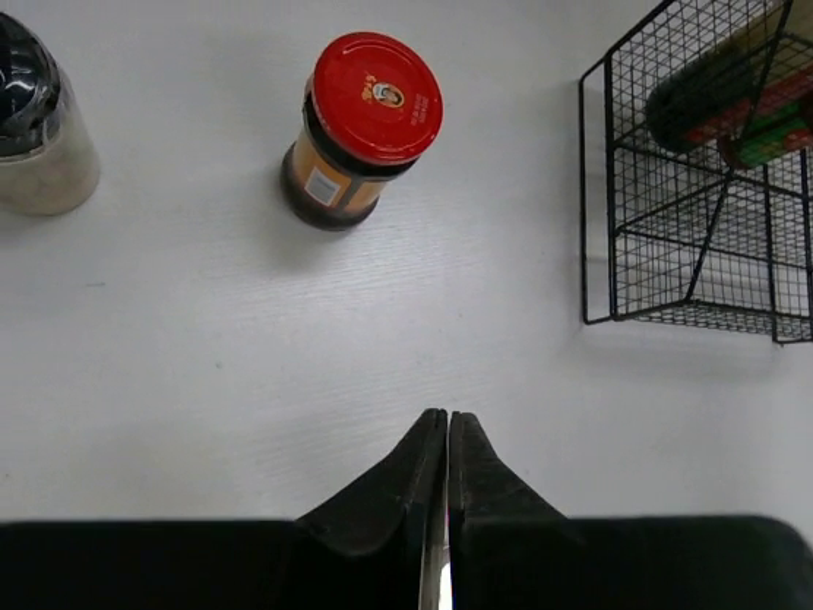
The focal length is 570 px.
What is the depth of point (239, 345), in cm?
36.5
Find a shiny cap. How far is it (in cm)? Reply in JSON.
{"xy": [37, 132], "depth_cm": 24.7}
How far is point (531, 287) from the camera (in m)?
0.465
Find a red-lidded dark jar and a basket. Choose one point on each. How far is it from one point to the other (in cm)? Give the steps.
Red-lidded dark jar: pixel (363, 132), depth ~ 27.3 cm
Basket: pixel (733, 278), depth ~ 56.8 cm
Gap in the image plane ~ 31.4 cm
Depth gap = 56.8 - 27.3 = 29.5 cm
Distance = sqrt(gap in the image plane**2 + depth gap**2) = sqrt(31.4**2 + 29.5**2) = 43.1 cm
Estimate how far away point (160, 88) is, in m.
0.357
